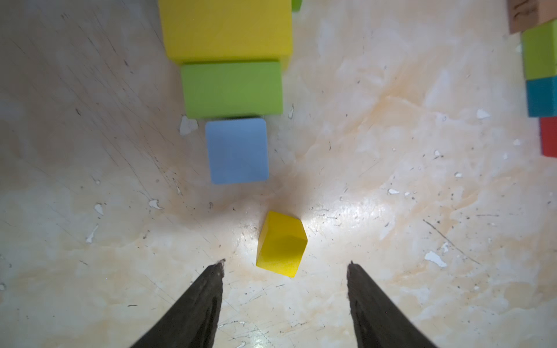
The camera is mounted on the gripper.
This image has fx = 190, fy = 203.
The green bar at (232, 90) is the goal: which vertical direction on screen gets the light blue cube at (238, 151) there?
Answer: up
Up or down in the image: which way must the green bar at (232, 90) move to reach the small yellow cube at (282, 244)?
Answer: down
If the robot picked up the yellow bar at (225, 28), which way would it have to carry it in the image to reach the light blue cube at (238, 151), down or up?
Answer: down
